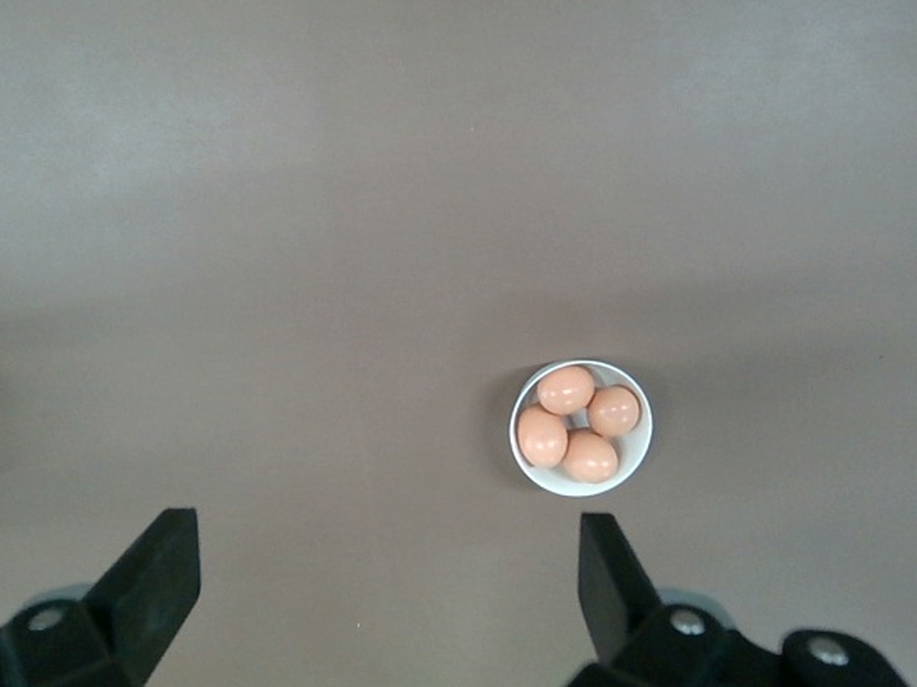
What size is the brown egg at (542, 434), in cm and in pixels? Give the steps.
True size ≈ 4.6 cm
Edge pixels: (542, 409), (542, 466)
Size in pixels = 466 - 409 = 57 px
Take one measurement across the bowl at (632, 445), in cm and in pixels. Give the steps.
True size ≈ 11.8 cm
Edge pixels: (509, 428), (652, 428)
Size in pixels = 652 - 509 = 143 px
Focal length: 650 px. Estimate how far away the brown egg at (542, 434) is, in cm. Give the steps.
Distance = focal length × true size / size in pixels = 650 × 4.6 / 57 = 52.5 cm
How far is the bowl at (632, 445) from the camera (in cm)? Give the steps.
Distance = focal length × true size / size in pixels = 650 × 11.8 / 143 = 53.6 cm
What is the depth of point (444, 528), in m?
0.597
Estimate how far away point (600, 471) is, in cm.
52.9
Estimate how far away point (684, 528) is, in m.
0.600
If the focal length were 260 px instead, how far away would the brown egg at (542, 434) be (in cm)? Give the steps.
Distance = focal length × true size / size in pixels = 260 × 4.6 / 57 = 21.0 cm
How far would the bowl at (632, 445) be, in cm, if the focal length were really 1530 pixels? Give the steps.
Distance = focal length × true size / size in pixels = 1530 × 11.8 / 143 = 126.3 cm
